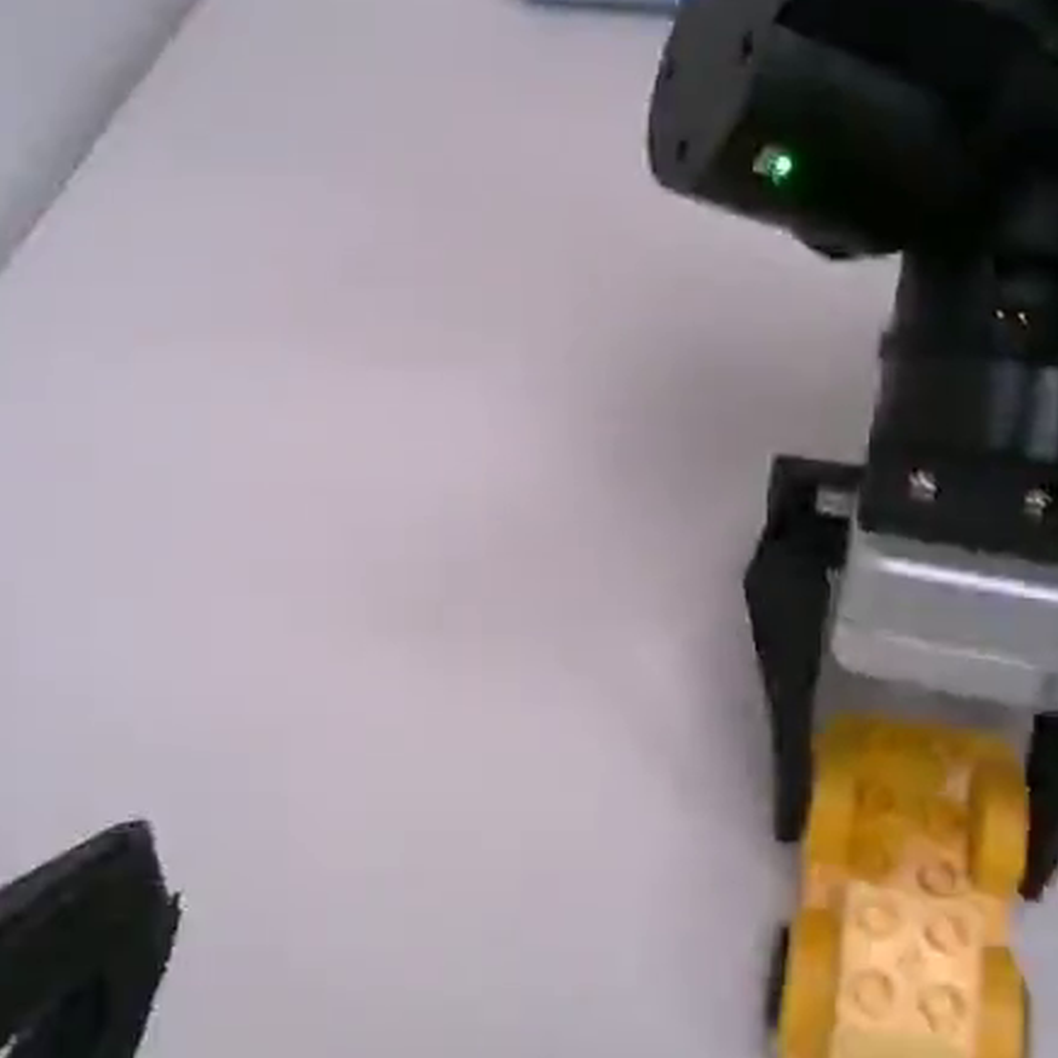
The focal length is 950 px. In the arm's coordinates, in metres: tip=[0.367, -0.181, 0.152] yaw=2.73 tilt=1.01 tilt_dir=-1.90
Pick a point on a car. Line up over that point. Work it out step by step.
Car: at (913, 909)
Spot straight below the gripper: (719, 1016)
Error right in the image ≈ 0.050 m
Error up in the image ≈ 0.021 m
Image right, in the arm's axes = (cos(yaw), sin(yaw)) = (cos(2.73), sin(2.73)) = (-0.916, 0.400)
Image up, in the arm's axes = (-sin(yaw), cos(yaw)) = (-0.400, -0.916)
Move = error right × image right + error up × image up = 0.050 × (-0.916, 0.400) + 0.021 × (-0.400, -0.916) = (-0.054, 0.001) m
Target = tip + move = (0.367, -0.181) + (-0.054, 0.001) = (0.313, -0.180) m
Length of the move = √((-0.054)² + 0.001²) = 0.054 m
Already lined up (within 0.02 m)? 0.054 ≥ 0.02, so no
